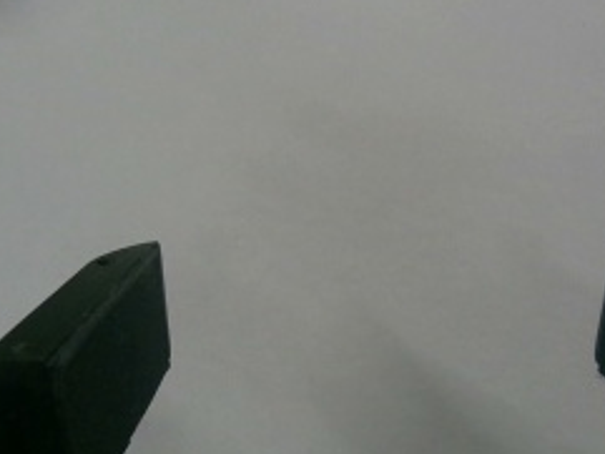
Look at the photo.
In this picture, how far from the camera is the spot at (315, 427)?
Approximately 0.130m.
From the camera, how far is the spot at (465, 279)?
Close to 0.149m.
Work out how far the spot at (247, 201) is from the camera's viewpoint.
Estimated at 0.166m.
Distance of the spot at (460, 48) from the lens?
0.197m from the camera.
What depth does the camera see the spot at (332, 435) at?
Looks like 0.129m.
